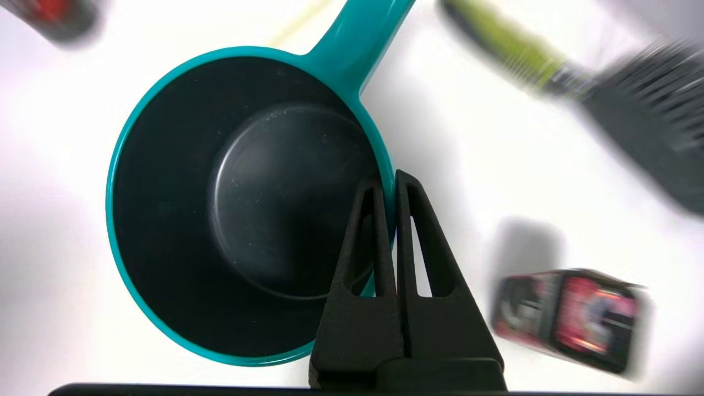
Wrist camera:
Input: Depth check: which is nearer the camera, the pan at (242, 204) or pixel (95, 286)?
Output: The pan at (242, 204).
Input: what depth is pixel (584, 212) at
Roughly is fine.
Output: 293 mm.
Input: Hey, which is nearer the camera, pixel (10, 227) or pixel (457, 60)?
Output: Pixel (10, 227).
Input: What depth would a depth sensor at the camera report for pixel (60, 188)? Roughly is fine.
Output: 277 mm.
Input: Which has more distance from the camera: pixel (61, 312) or pixel (565, 115)?
Output: Pixel (565, 115).
